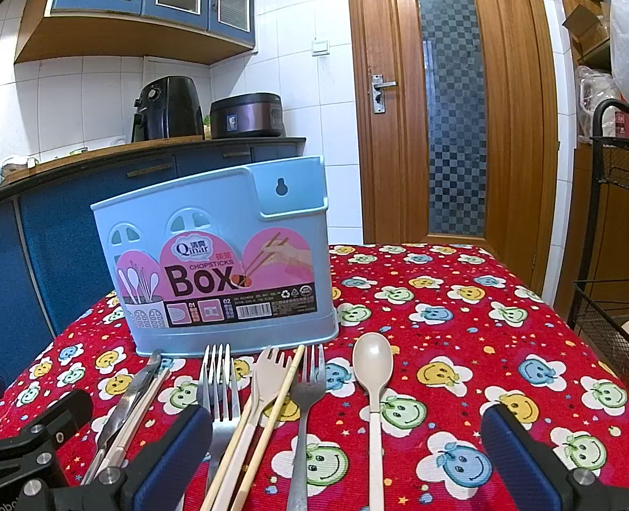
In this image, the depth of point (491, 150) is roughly 118.4 centimetres.
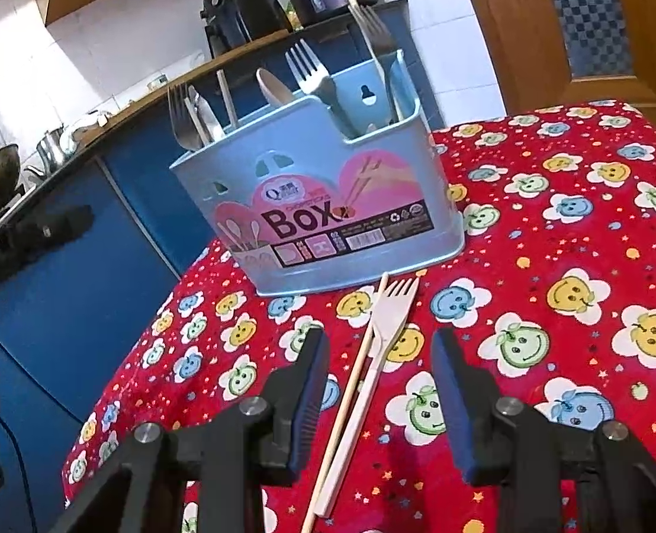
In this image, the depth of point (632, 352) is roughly 12.6 centimetres.
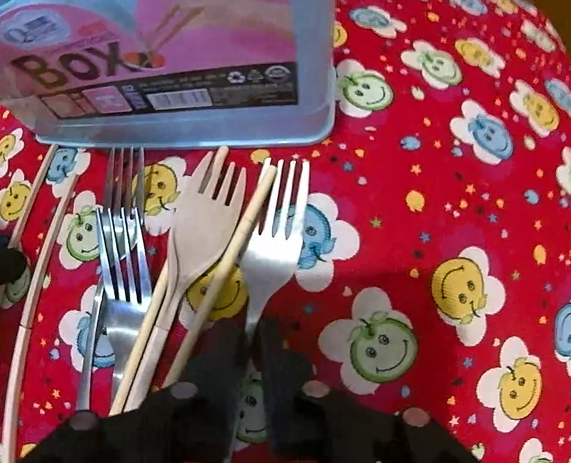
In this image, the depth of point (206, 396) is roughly 7.6 centimetres.
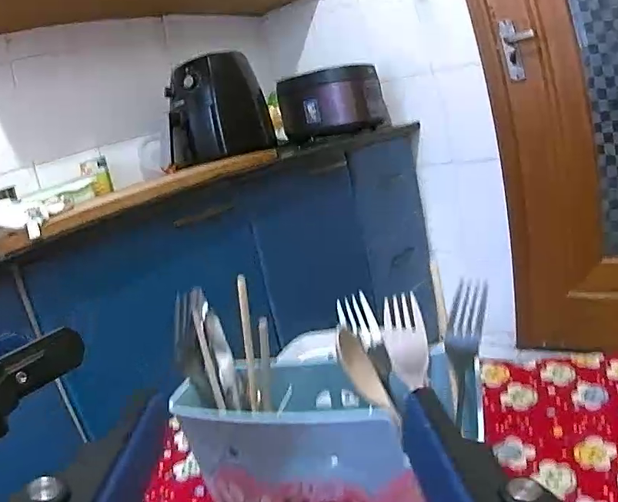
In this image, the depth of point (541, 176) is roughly 127.6 centimetres.
